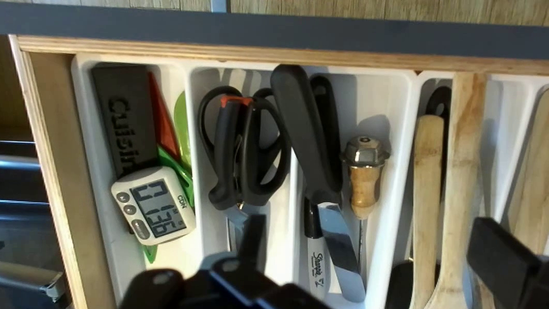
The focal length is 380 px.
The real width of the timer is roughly 6.4 cm.
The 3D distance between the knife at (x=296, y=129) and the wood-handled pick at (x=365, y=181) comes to 9.0 cm.
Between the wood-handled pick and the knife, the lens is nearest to the knife.
